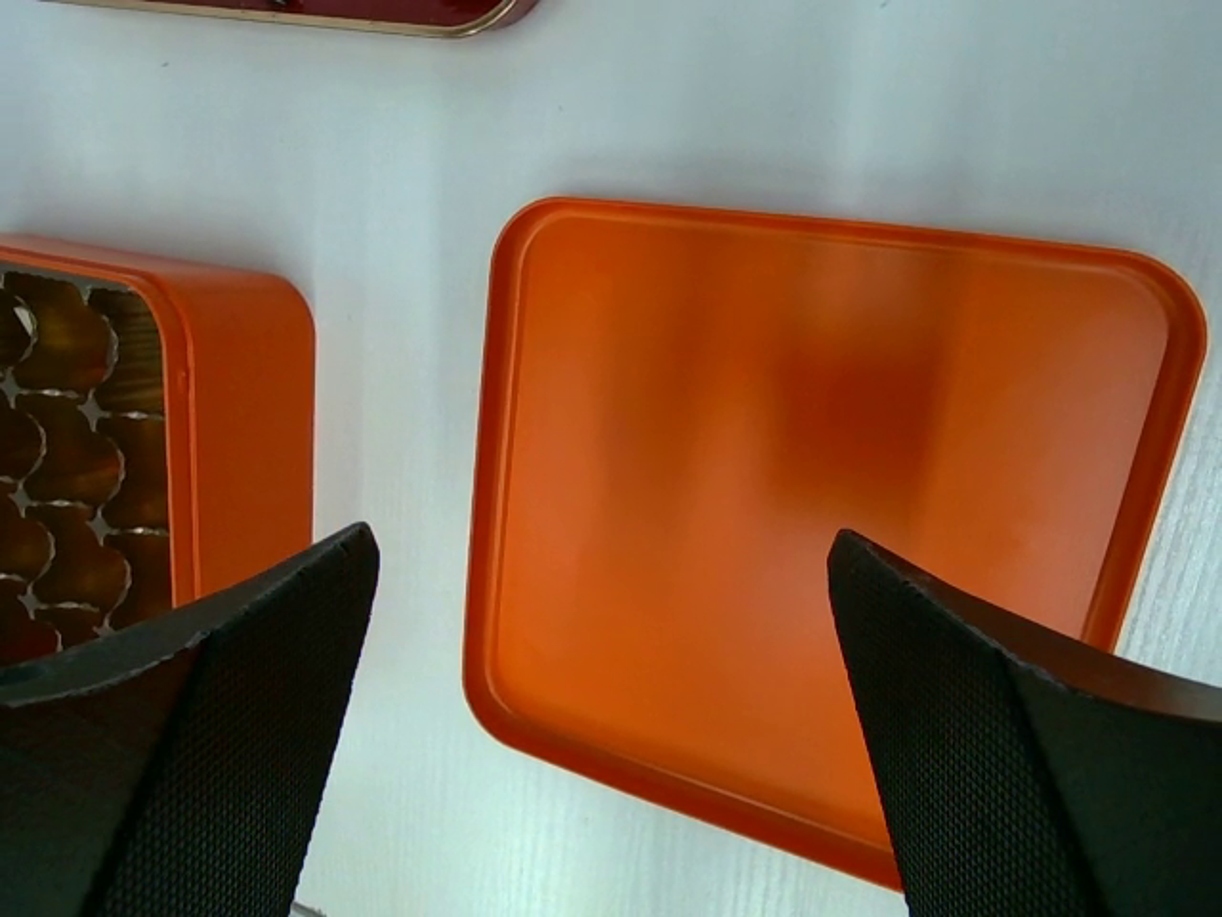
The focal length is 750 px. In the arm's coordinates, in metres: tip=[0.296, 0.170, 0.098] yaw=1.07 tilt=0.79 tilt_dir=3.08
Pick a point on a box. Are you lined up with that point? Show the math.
Box: pixel (239, 440)
Where the gripper would land if lowered vertically: (712, 475)
Error right in the picture ~ -0.152 m
Error up in the picture ~ 0.006 m
Picture right, in the arm's axes = (cos(yaw), sin(yaw)) = (cos(1.07), sin(1.07)) = (0.480, 0.877)
Picture up, in the arm's axes = (-sin(yaw), cos(yaw)) = (-0.877, 0.480)
Move = error right * picture right + error up * picture up = -0.152 * (0.480, 0.877) + 0.006 * (-0.877, 0.480) = (-0.078, -0.130) m
Goal = tip + move = (0.296, 0.170) + (-0.078, -0.130) = (0.218, 0.040) m
Distance to move = sqrt((-0.078)**2 + (-0.130)**2) = 0.152 m
Lined up (within 0.02 m)? 0.152 >= 0.02, so no
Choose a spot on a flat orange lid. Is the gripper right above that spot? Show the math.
Flat orange lid: pixel (821, 478)
Where the gripper would land if lowered vertically: (712, 475)
Error right in the picture ~ 0.032 m
Error up in the picture ~ 0.003 m
Picture right, in the arm's axes = (cos(yaw), sin(yaw)) = (cos(1.07), sin(1.07)) = (0.480, 0.877)
Picture up, in the arm's axes = (-sin(yaw), cos(yaw)) = (-0.877, 0.480)
Move = error right * picture right + error up * picture up = 0.032 * (0.480, 0.877) + 0.003 * (-0.877, 0.480) = (0.013, 0.030) m
Goal = tip + move = (0.296, 0.170) + (0.013, 0.030) = (0.309, 0.200) m
Distance to move = sqrt(0.013**2 + 0.030**2) = 0.033 m
Lined up (within 0.02 m)? 0.033 >= 0.02, so no
